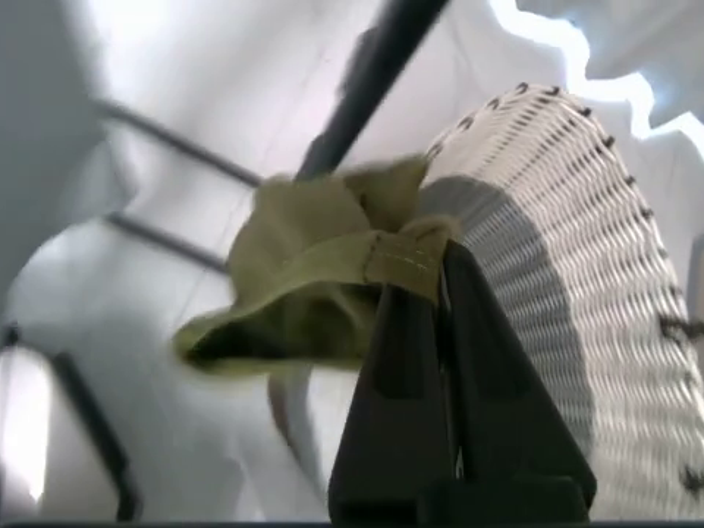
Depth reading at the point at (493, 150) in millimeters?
478 millimetres
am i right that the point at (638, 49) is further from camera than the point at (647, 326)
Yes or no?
yes
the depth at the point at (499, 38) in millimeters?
934 millimetres
